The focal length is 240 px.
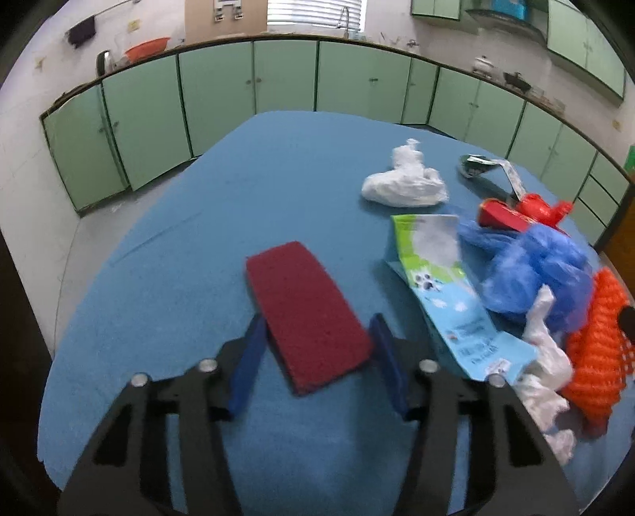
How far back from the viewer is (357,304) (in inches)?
5.57

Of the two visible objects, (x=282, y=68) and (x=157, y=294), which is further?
(x=282, y=68)

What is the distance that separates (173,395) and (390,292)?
13.0 cm

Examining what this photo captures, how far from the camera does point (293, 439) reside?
0.293ft

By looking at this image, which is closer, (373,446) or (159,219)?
(373,446)

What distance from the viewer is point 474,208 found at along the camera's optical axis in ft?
0.729

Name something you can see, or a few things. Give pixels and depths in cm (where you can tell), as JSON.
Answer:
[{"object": "white tissue wad", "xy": [405, 183], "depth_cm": 18.4}, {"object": "blue tablecloth", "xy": [199, 278], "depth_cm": 14.7}, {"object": "blue plastic bag", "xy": [532, 270]}, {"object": "red packet", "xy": [504, 216], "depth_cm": 15.4}]

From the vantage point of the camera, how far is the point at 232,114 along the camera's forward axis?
4.058 feet

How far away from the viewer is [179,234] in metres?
0.174

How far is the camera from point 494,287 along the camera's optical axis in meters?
0.103

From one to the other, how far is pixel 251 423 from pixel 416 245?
133mm

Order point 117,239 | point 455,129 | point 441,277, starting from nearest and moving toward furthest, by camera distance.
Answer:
point 441,277, point 117,239, point 455,129

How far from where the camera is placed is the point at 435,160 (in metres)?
0.297

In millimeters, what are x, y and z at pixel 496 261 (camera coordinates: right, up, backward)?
(100, 0, -112)

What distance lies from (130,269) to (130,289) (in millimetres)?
21

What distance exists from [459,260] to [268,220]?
14.5cm

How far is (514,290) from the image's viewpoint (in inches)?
3.74

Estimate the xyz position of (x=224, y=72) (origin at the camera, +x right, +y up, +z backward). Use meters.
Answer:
(-0.552, 1.080, -1.010)
